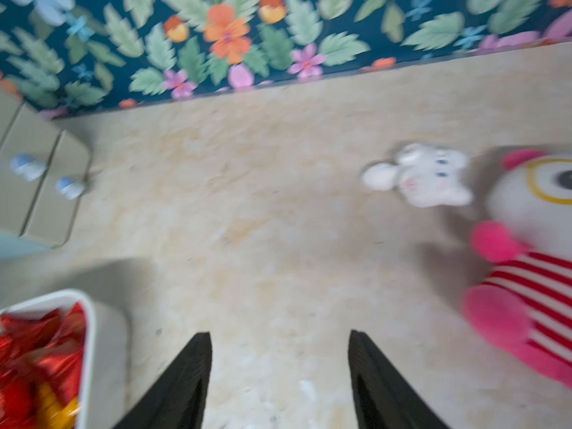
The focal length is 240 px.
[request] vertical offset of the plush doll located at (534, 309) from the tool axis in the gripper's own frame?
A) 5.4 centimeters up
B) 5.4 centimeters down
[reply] B) 5.4 centimeters down
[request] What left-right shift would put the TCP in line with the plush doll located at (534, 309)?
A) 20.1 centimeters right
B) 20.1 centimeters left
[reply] A) 20.1 centimeters right
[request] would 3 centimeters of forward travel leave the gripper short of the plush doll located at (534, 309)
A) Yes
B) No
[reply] A) Yes
